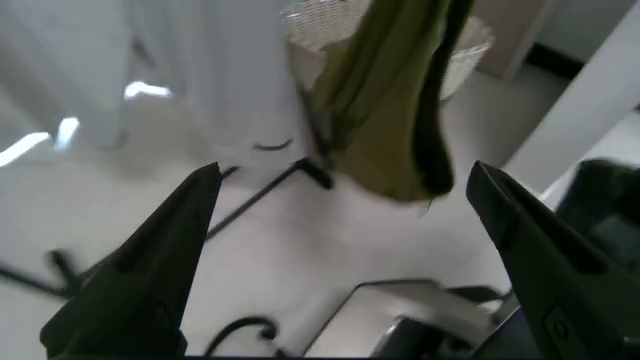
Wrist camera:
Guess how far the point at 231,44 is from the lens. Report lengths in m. Approximately 0.558m
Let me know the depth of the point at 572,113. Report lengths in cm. Approximately 79.9cm
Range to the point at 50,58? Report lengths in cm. Approximately 55.0cm
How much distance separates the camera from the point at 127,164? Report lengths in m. Approximately 1.096m
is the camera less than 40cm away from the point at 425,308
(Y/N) N
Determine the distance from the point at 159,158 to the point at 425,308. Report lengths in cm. Approximately 96.0cm
